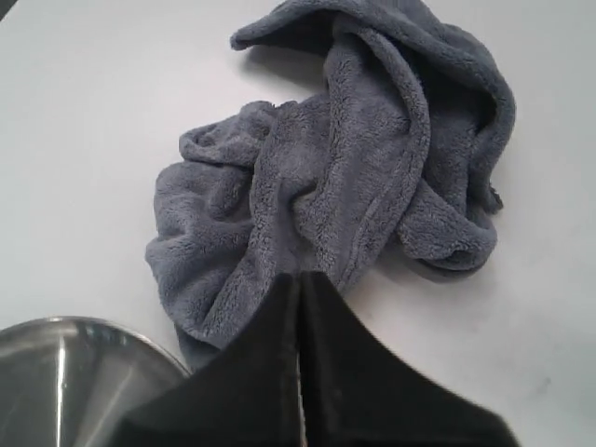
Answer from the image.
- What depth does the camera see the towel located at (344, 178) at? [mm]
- 273mm
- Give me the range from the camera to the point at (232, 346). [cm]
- 8.2cm
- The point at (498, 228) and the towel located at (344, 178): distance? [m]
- 0.154m
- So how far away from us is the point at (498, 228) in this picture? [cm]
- 35.4cm
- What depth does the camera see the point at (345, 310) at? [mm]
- 94mm
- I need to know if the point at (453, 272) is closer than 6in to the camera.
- no
